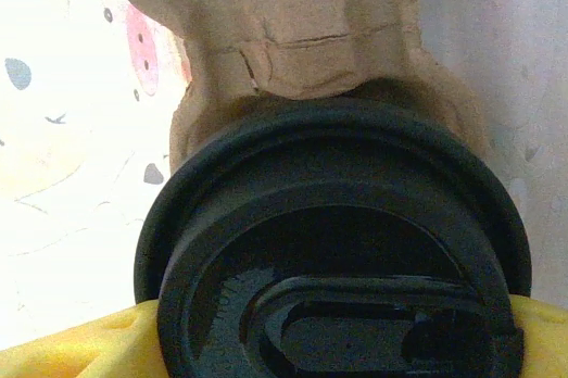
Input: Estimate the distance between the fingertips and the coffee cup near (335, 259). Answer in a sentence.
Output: The gap between the jaw tips and the coffee cup near (335, 259) is about 2.5 centimeters.
